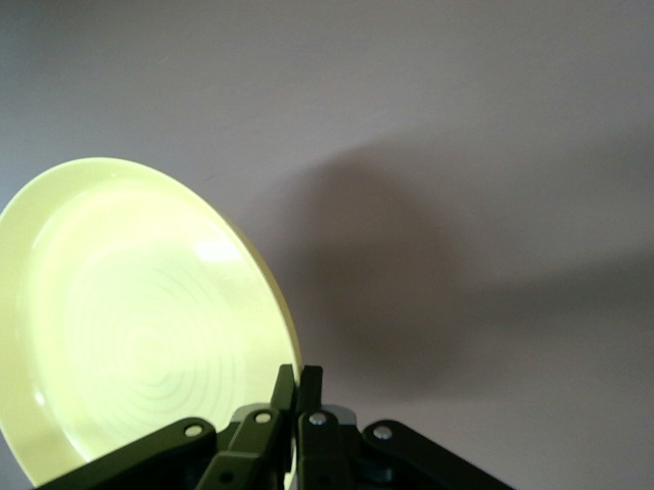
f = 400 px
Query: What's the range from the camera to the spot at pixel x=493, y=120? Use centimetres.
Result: 23.5
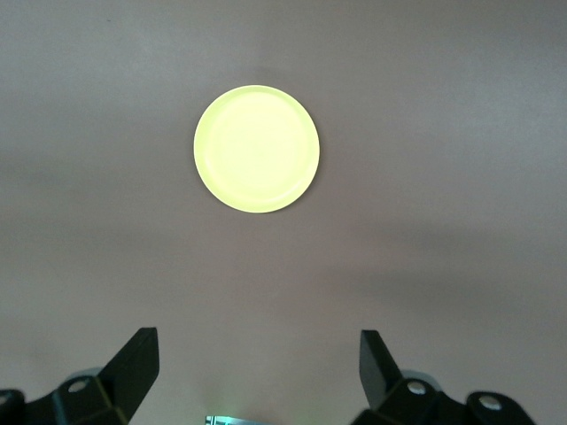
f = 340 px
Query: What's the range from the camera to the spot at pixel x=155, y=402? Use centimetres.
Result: 62.8
